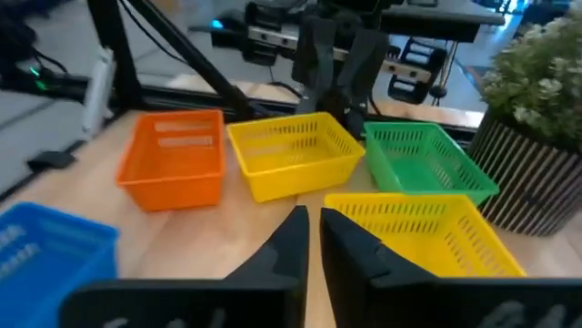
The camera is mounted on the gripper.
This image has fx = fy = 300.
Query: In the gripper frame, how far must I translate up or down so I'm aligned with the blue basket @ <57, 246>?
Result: 11.7cm down
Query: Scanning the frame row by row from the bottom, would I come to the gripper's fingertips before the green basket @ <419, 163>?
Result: yes
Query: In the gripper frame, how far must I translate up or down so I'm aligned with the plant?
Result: 2.5cm up
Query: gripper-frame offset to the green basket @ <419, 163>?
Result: 18.4cm right; 9.7cm down; 32.3cm forward
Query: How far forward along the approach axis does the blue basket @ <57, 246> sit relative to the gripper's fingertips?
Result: 14.4cm
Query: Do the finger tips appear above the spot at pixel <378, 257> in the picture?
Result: yes
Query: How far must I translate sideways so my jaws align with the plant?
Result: 21.4cm right
